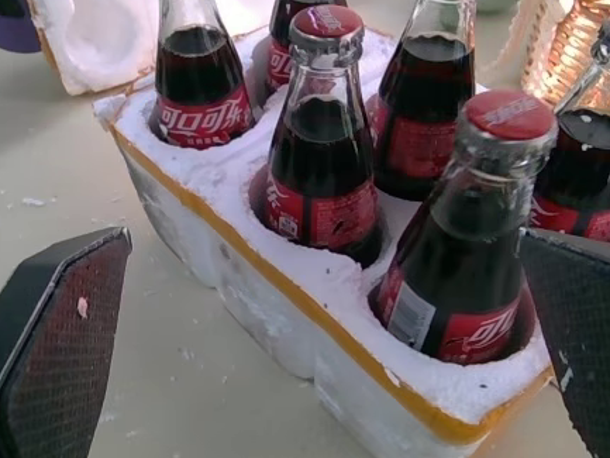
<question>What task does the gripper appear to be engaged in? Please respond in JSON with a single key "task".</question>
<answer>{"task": "placing glass bottles into or removing them from a white foam holder"}</answer>
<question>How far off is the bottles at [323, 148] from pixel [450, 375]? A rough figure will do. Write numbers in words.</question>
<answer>ten centimetres</answer>
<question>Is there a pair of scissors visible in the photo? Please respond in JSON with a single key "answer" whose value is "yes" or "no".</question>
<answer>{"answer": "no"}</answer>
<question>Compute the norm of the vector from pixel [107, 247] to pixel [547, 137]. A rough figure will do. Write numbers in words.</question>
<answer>thirteen centimetres</answer>
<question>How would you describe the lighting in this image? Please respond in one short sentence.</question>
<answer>The scene is lit fairly evenly, with brighter light towards the top of the image.</answer>
